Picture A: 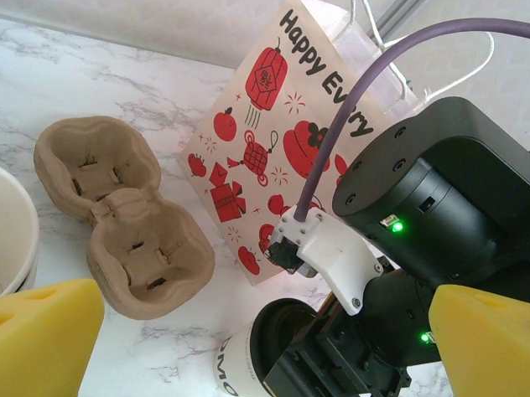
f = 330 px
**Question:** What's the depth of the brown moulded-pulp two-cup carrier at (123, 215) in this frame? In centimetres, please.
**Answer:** 31

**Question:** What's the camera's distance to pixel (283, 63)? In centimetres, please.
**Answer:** 32

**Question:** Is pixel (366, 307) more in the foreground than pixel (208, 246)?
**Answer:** yes

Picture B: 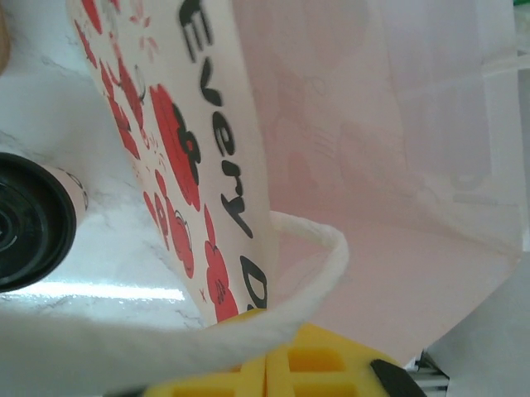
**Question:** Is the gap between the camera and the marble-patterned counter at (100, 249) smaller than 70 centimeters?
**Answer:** yes

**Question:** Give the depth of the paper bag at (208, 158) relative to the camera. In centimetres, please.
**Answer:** 11

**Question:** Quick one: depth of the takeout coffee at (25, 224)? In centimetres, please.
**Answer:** 19

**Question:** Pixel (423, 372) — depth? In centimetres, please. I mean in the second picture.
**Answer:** 48

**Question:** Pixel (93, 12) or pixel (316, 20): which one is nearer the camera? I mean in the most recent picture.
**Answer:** pixel (93, 12)

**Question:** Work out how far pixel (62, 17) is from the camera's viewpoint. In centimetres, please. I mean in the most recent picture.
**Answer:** 29

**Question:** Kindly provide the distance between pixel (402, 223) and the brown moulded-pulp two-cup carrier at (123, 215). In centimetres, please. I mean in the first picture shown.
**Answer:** 26

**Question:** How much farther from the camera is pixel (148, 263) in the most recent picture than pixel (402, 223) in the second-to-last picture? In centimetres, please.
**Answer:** 21

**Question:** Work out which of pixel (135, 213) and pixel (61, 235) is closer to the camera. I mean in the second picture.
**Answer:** pixel (61, 235)

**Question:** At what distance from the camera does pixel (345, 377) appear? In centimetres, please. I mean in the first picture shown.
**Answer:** 19

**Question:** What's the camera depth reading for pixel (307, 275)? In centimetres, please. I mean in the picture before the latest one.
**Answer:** 23

